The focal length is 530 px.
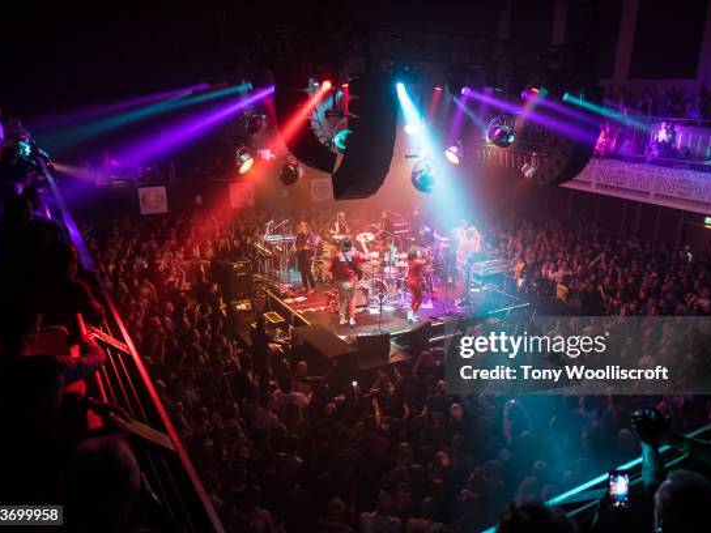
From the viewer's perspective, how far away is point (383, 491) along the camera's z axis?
14.4ft

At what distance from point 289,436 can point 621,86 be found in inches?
622

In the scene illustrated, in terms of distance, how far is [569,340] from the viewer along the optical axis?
29.0 ft

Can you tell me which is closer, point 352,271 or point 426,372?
point 426,372

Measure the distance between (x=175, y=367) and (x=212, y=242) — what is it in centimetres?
726

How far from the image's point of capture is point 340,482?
4.81m

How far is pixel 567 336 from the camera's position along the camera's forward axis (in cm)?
903

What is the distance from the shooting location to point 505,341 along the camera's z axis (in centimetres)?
858

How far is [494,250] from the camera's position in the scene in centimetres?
1441

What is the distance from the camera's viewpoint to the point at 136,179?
16.0 metres

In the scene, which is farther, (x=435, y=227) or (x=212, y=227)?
(x=435, y=227)

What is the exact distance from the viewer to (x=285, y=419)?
573 centimetres

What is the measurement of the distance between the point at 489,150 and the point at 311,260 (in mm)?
9217

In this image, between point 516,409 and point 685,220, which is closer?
point 516,409

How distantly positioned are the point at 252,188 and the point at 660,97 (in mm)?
12861

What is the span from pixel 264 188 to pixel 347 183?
12.4 metres

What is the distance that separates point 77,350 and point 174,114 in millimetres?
16262

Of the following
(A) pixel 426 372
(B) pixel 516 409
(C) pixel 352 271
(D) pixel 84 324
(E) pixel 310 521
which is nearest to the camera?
(D) pixel 84 324

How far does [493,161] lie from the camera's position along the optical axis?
61.8 feet

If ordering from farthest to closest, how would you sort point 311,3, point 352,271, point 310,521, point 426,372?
point 311,3 > point 352,271 > point 426,372 > point 310,521

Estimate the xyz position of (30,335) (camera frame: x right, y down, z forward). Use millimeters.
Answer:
(-1304, 276, 2159)

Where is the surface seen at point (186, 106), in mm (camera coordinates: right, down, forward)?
(-5535, -5248, 17424)

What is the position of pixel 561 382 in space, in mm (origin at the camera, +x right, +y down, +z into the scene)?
(3077, 1727, 7763)
